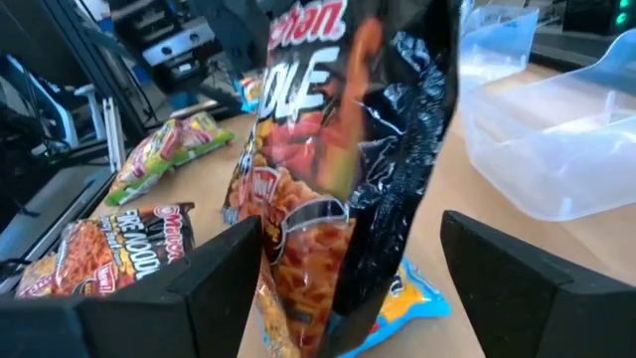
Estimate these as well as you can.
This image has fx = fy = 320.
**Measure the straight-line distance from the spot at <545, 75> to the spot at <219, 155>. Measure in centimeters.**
Roughly 49.8 centimeters.

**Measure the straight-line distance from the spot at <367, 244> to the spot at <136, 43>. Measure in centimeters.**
Roughly 19.6 centimeters.

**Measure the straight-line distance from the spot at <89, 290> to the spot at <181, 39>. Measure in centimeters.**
Roughly 19.3 centimeters.

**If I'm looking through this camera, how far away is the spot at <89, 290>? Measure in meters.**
Roughly 0.238 meters.

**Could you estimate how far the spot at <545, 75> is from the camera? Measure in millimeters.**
Roughly 456 millimeters.

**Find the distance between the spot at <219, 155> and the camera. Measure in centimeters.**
Roughly 52.2 centimeters.

